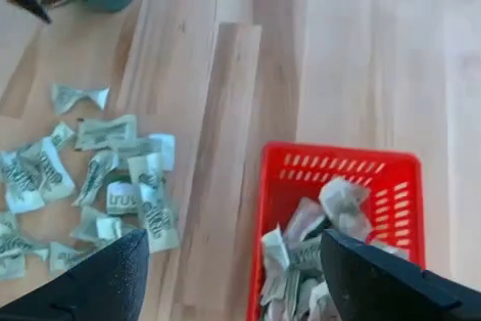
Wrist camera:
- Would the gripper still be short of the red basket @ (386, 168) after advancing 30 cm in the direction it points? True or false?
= False.
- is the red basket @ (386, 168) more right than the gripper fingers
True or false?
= True.
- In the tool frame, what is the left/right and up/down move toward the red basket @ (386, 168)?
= Right 12.6 cm and down 2.1 cm.
